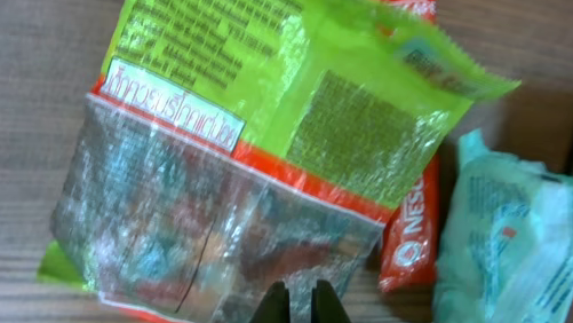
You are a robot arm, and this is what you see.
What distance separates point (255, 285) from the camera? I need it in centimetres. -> 14.8 centimetres.
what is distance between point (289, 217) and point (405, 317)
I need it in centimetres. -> 11.1 centimetres.
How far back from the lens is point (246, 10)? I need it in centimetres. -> 13.3 centimetres.
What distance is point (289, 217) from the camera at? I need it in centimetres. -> 14.9 centimetres.
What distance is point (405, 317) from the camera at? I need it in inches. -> 8.1 inches.
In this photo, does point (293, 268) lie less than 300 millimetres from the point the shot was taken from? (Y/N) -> Y.
